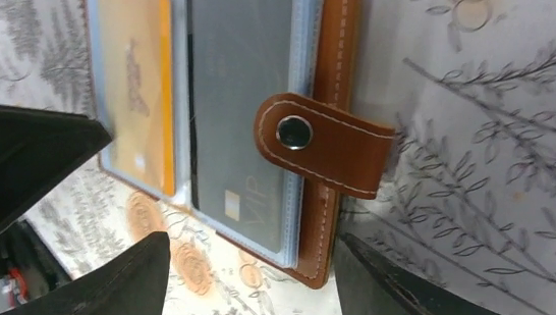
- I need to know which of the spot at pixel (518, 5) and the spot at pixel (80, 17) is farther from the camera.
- the spot at pixel (80, 17)
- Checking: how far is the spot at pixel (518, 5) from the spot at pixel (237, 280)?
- approximately 146 millimeters
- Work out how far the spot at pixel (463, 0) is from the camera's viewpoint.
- approximately 113 millimeters
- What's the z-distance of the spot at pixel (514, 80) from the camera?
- approximately 109 millimeters
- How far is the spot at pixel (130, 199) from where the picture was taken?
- approximately 243 millimeters
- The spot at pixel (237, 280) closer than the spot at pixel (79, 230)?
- yes
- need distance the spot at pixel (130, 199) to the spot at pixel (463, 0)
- approximately 193 millimeters
